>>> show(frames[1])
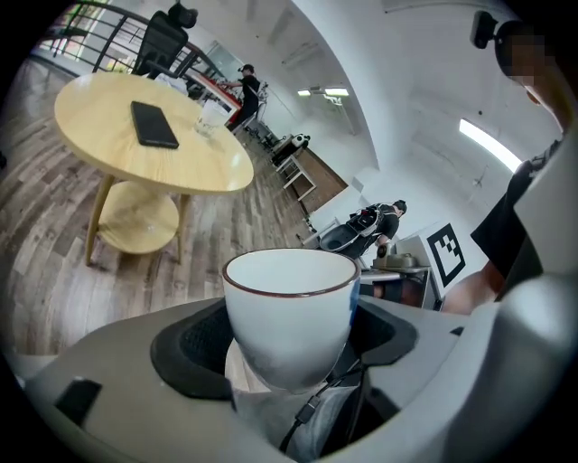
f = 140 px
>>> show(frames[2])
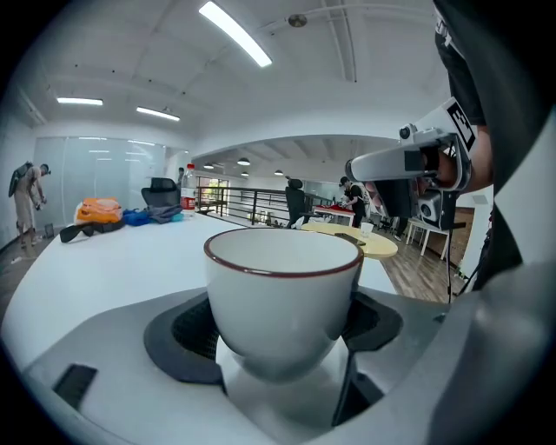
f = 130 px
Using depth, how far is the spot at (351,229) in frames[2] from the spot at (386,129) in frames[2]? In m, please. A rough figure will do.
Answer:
approximately 2.3 meters
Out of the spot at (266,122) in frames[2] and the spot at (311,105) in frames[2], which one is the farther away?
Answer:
the spot at (266,122) in frames[2]
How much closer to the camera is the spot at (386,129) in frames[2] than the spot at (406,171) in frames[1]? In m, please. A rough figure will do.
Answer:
0.7 meters
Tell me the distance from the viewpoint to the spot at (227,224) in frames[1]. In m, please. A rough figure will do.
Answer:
approximately 1.2 meters
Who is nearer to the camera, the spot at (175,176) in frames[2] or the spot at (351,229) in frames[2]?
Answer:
the spot at (351,229) in frames[2]
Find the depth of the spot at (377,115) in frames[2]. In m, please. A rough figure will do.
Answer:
approximately 1.7 meters
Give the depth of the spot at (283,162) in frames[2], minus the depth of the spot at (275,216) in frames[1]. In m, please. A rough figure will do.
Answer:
2.7 meters
